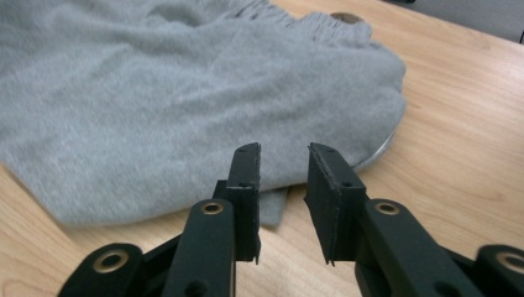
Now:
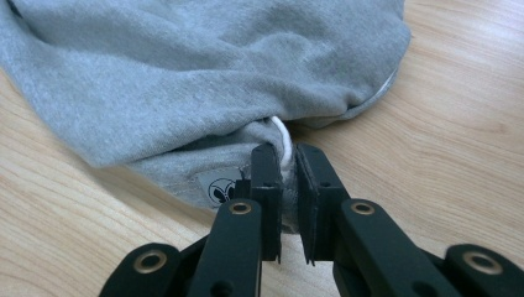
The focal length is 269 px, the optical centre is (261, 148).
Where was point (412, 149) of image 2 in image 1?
[416, 210]
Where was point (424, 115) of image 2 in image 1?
[428, 180]
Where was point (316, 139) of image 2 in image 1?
hidden
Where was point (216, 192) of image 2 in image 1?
hidden
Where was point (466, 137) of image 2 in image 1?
[466, 203]
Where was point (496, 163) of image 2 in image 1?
[494, 230]
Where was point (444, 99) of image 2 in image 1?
[446, 166]
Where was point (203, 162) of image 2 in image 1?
hidden
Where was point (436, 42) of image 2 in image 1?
[440, 113]
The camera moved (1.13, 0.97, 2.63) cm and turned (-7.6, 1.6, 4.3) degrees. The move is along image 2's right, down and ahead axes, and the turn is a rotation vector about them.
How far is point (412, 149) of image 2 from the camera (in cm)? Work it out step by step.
In image 1: (416, 210)
Lens distortion: small
Corrected for the turn = (416, 210) rotated by (7.6, -1.6, -4.3) degrees = (406, 162)
Shift in y = 162 − 149 = 13 px
Pixels from centre = 162 − 148 = 14 px
Depth = (focal length × move down − pixels from centre × move ahead) ÷ shift = (269 × 0.97 − 14 × 2.63) ÷ 13 = (260.93 − 36.82) ÷ 13 = 224.11 ÷ 13 = 17.2 cm
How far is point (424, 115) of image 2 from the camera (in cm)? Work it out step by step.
In image 1: (428, 180)
Lens distortion: small
Corrected for the turn = (428, 180) rotated by (7.6, -1.6, -4.3) degrees = (418, 132)
Shift in y = 132 − 115 = 17 px
Pixels from centre = 132 − 148 = -16 px
Depth = (focal length × move down − pixels from centre × move ahead) ÷ shift = (269 × 0.97 − (-16) × 2.63) ÷ 17 = (260.93 − (-42.08)) ÷ 17 = 303.01 ÷ 17 = 17.8 cm
